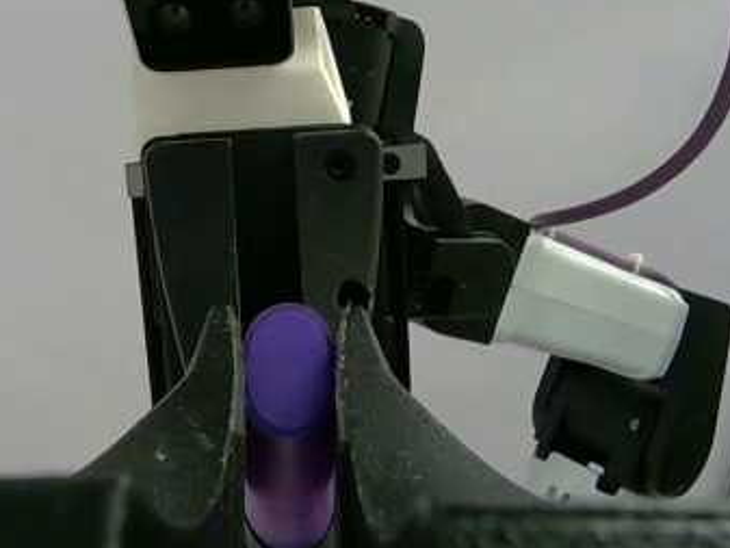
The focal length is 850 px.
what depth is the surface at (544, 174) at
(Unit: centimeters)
~81.3 cm.
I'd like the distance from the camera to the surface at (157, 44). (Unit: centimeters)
~21.6 cm.
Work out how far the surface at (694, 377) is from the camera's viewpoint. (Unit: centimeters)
~50.5 cm.
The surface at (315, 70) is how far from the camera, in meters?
~0.224 m.
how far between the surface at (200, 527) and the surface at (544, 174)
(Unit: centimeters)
~77.8 cm.
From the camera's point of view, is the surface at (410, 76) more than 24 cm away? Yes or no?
Yes.
